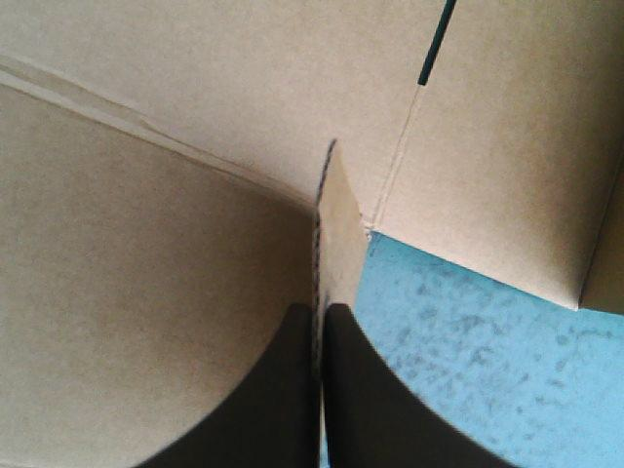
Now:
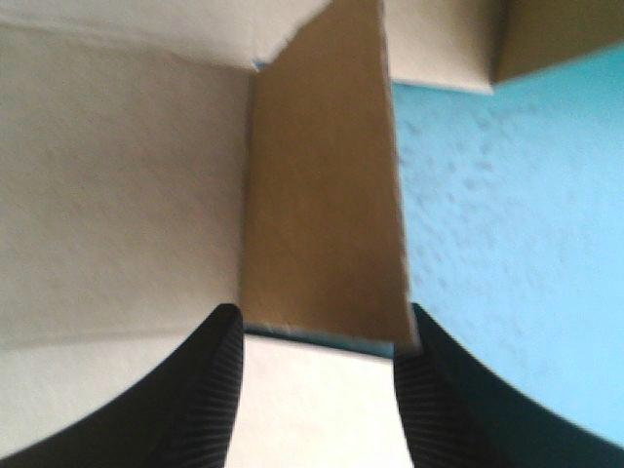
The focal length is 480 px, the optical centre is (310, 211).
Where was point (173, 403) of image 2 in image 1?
on the gripper
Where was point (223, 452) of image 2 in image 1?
on the gripper
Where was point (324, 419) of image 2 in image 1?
out of view
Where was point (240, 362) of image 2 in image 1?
on the gripper
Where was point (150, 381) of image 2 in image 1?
on the gripper
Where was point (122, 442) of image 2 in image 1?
on the gripper
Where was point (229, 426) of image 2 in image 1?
on the gripper
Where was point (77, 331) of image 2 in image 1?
out of view
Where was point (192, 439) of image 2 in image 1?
on the gripper
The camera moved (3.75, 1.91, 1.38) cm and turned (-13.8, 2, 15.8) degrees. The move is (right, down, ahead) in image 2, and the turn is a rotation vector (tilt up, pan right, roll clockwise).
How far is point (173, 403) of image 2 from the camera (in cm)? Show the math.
Same point in image 1: it moves with the camera, so can't triangulate
Estimated depth ≈ 7.6 cm
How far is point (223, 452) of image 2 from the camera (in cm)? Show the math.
Same point in image 1: it moves with the camera, so can't triangulate
Estimated depth ≈ 10.1 cm
